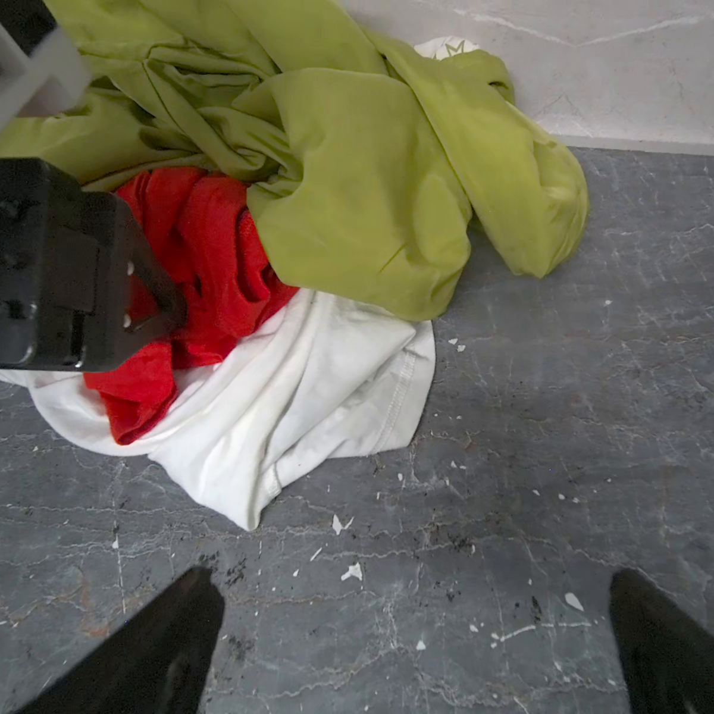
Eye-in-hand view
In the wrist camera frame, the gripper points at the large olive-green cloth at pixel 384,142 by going up.
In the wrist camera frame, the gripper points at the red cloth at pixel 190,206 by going up.
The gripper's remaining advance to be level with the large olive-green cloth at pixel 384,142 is 18 cm.
